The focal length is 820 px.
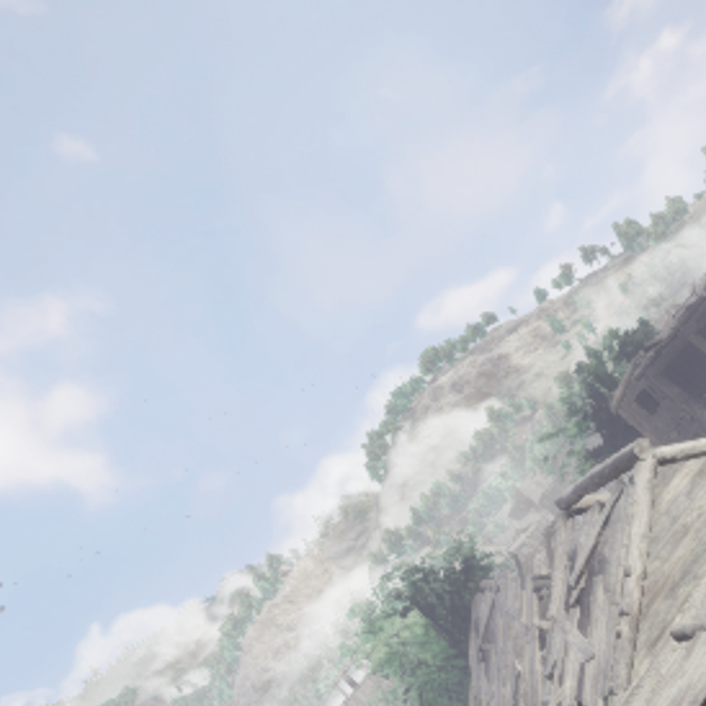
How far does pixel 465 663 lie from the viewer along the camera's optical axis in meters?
33.5

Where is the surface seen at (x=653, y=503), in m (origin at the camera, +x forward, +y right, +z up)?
(15.10, 5.89, -2.94)

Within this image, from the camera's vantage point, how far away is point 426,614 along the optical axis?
34.8m

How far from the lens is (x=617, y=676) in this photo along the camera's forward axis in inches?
536

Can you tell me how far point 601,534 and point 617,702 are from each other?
3.73 meters

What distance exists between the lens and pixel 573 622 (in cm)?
1608

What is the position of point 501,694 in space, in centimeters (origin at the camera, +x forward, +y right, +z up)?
(2306, 443, -1019)

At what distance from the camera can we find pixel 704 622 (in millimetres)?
13078

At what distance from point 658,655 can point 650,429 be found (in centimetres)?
2047

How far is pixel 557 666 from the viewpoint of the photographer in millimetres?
16414

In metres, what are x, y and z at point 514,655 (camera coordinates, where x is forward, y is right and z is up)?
(22.37, 4.66, -8.74)

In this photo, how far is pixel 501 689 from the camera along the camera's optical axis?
23.1 meters

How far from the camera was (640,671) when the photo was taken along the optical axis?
13.7m

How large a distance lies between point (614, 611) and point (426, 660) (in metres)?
20.5

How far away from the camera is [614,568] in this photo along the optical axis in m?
14.9
